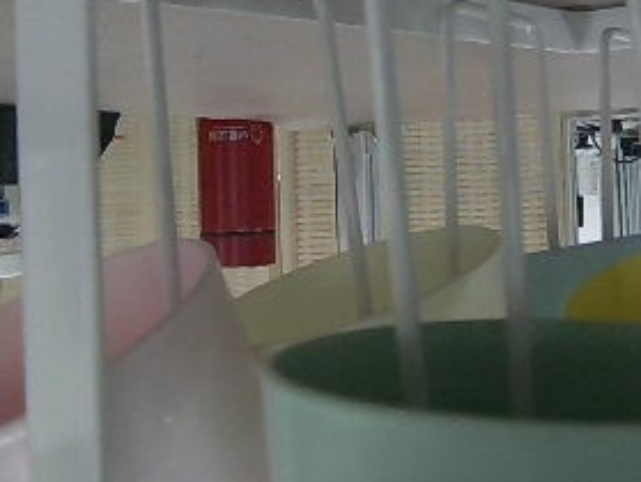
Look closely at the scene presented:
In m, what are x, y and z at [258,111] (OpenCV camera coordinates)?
(-0.044, -0.094, 0.783)

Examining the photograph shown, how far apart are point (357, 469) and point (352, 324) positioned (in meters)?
0.110

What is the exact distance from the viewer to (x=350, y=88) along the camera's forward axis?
609 millimetres

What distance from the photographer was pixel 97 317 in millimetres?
150

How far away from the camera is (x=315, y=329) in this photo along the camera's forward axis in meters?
0.245

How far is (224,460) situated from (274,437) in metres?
0.070

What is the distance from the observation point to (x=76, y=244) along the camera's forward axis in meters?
0.151

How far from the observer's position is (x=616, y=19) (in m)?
0.336

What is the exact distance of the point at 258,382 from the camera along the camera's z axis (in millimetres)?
211

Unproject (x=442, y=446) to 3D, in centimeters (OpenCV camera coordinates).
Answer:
(1.2, 2.0, 10.4)

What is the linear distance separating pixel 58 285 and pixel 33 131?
2.2cm

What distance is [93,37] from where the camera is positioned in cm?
14.8

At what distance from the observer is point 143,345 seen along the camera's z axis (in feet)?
0.591

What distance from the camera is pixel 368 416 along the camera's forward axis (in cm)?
10.9

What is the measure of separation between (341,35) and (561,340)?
0.243 metres

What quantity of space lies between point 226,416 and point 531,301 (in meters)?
0.104

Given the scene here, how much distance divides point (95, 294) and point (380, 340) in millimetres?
40

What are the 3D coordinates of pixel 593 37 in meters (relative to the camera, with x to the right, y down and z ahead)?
(0.091, -0.068, 0.346)
